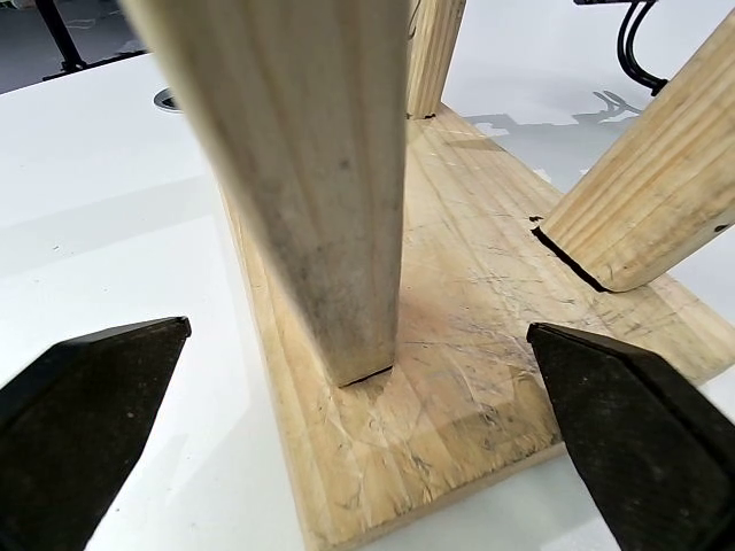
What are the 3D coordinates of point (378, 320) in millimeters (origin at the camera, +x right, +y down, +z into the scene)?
(2, 4, 77)

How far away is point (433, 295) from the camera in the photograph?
4.64 inches

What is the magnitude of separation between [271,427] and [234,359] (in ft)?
0.101

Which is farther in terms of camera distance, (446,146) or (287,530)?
(446,146)

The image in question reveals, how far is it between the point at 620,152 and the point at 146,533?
0.190 meters

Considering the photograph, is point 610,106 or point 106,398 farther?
point 610,106

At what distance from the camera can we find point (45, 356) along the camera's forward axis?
63mm

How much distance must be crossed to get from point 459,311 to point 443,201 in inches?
2.34

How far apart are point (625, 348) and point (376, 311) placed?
0.167 ft

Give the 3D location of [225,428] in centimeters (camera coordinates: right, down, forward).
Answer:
(-4.7, 4.2, 11.5)

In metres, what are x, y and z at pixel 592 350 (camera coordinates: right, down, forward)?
(0.047, 0.010, 0.073)

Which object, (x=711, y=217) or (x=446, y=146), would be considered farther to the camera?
(x=446, y=146)

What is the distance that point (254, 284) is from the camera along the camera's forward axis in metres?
0.140

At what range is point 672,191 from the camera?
4.27 inches

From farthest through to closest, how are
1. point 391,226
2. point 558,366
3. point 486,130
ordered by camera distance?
point 486,130 > point 558,366 > point 391,226

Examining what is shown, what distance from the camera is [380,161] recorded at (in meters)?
0.046

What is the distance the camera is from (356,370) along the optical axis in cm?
9.1

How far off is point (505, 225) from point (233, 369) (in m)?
0.120

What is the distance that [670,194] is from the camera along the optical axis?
0.110m

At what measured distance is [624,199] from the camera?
0.403 ft

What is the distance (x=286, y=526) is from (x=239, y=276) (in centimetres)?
10.3

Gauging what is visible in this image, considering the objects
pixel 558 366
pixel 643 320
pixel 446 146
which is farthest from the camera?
pixel 446 146

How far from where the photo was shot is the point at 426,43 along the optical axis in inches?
8.16
